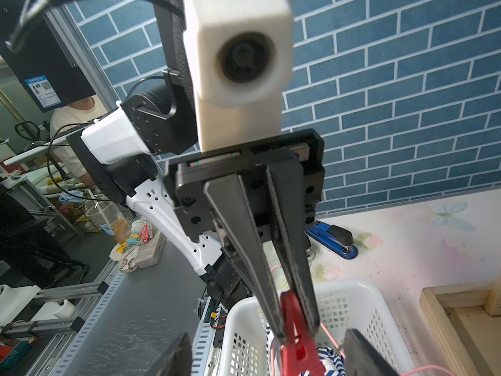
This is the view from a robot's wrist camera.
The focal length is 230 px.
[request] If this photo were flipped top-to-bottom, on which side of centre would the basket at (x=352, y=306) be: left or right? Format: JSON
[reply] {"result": "right"}
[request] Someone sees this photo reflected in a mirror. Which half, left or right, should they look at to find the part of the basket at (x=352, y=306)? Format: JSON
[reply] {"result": "left"}
